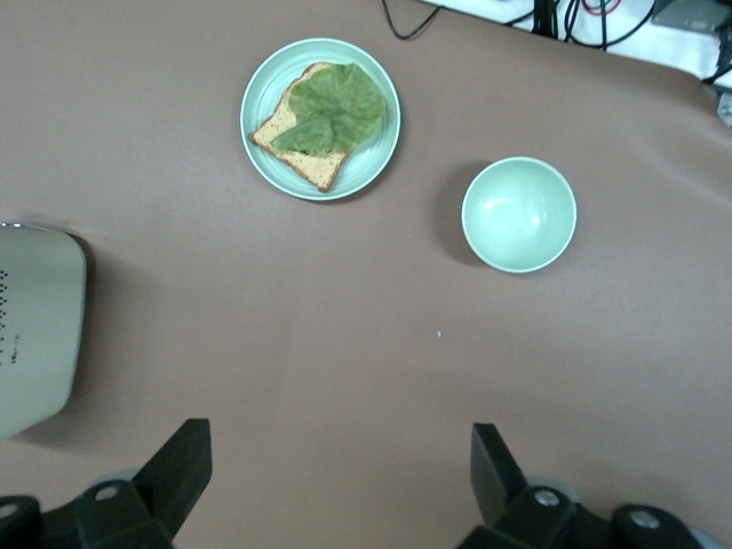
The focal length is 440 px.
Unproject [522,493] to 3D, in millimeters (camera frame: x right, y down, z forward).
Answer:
(38, 53, 109)

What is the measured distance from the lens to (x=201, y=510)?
60.0 cm

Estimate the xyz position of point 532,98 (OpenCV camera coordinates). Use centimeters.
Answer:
(20.9, -23.2, 56.6)

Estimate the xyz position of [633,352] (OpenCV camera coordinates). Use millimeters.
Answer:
(346, 97, 578)

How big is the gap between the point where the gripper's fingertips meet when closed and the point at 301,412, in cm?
44.9

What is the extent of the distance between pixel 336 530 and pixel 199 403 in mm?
253

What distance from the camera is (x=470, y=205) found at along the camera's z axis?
54.2 centimetres

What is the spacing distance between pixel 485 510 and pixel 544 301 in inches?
19.19

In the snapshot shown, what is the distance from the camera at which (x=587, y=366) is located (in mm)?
580

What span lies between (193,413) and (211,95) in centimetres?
42.1

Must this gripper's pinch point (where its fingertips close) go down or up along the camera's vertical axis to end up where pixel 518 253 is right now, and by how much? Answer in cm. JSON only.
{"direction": "up", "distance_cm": 9.5}

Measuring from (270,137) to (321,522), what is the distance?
51.0 cm

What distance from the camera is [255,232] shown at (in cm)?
58.1

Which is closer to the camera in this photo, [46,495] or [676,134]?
[676,134]

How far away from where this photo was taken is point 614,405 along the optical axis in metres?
0.582

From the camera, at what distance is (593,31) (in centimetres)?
56.1

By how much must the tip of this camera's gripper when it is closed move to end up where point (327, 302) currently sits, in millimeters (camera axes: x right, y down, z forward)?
(-45, -32, 419)

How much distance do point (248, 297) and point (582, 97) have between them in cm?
50.4

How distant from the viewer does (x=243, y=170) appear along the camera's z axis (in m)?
0.577

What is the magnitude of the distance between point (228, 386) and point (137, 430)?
0.459ft

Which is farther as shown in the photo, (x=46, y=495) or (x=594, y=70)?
(x=46, y=495)

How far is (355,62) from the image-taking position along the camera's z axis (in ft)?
1.814

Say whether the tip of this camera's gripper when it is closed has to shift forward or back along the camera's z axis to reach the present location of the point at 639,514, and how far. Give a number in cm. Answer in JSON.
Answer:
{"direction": "back", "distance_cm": 6.8}

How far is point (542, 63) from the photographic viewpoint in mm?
564
